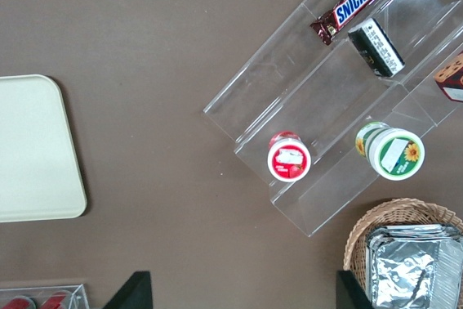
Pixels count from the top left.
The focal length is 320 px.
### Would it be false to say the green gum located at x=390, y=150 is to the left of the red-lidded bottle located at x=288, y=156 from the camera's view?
yes

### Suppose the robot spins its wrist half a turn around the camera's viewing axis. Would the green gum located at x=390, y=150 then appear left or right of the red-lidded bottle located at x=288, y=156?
left

